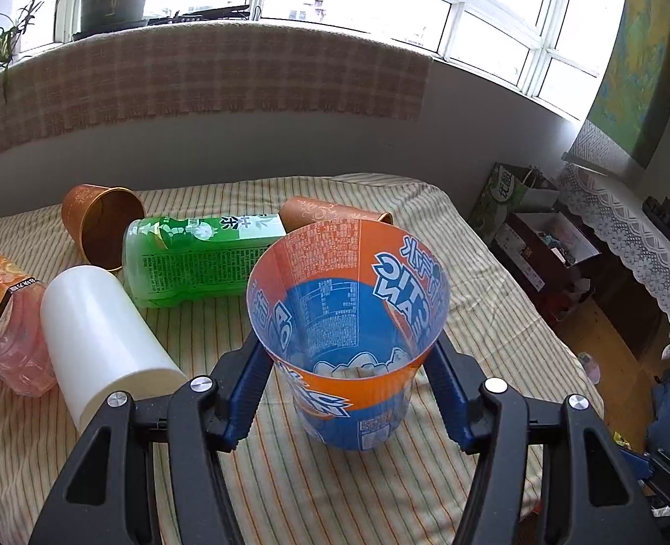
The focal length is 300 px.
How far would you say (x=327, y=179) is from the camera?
36.2cm

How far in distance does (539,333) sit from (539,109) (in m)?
0.624

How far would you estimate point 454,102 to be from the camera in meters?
0.466

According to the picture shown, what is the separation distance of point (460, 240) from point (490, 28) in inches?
59.60

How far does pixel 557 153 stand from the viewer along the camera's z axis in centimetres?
68.9

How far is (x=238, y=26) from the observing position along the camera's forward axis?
276 mm

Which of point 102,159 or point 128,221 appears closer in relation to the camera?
point 128,221

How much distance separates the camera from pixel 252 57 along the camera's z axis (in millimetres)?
314

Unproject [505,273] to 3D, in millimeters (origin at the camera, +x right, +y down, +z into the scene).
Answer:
(196, 4, 310)

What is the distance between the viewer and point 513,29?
98.7cm

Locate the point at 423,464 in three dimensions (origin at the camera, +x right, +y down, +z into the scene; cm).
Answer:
(5.5, 12.4, 15.9)

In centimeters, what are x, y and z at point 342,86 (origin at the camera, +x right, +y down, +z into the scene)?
(0.9, -27.6, 38.8)

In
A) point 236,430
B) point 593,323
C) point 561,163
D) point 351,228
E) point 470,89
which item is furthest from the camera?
point 561,163

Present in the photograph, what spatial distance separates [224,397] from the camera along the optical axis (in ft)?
0.247

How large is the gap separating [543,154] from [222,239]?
34.76 inches

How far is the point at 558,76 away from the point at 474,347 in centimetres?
193.6

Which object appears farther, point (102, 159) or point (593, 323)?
point (593, 323)

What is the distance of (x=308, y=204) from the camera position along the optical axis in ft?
0.776

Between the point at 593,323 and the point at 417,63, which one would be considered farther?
the point at 593,323

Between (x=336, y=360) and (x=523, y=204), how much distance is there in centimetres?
65.0

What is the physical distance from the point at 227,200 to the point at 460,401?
0.997 feet

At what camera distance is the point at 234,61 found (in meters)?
0.310

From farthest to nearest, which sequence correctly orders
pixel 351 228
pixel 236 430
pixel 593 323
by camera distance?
pixel 593 323, pixel 351 228, pixel 236 430
